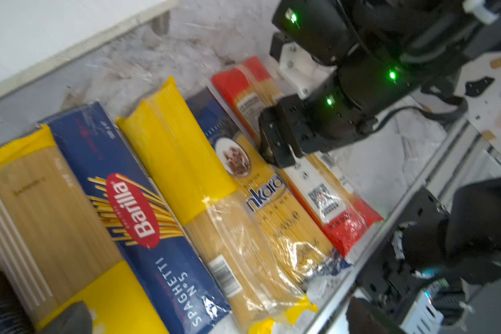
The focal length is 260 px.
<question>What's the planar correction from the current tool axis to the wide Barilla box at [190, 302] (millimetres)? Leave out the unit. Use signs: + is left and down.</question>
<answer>[29, 133]</answer>
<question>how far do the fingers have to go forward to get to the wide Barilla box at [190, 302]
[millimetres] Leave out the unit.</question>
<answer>104</answer>
